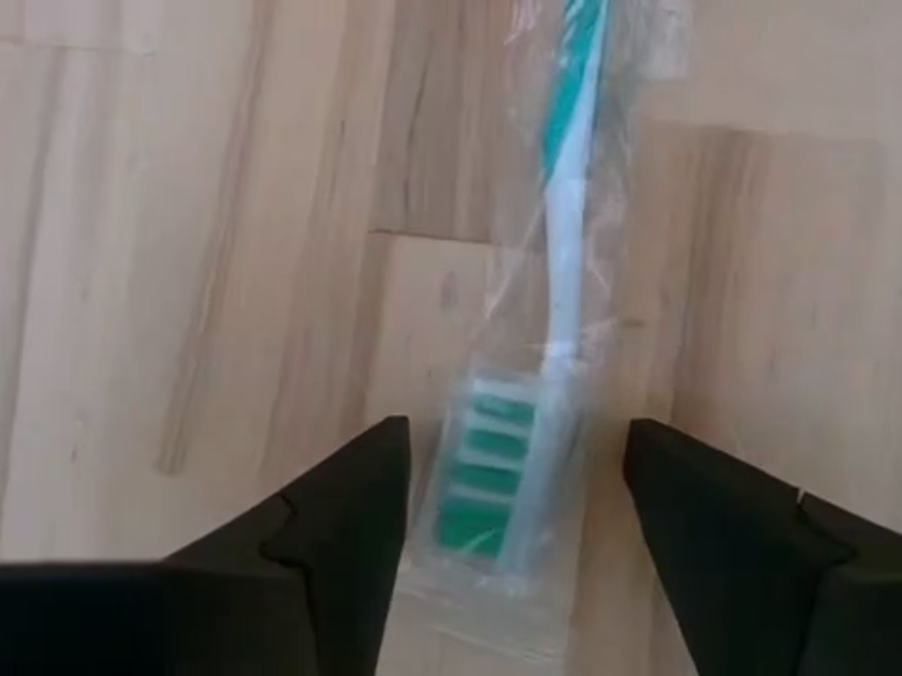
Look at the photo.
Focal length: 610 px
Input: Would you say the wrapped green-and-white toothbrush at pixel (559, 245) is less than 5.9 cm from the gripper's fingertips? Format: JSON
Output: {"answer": true}
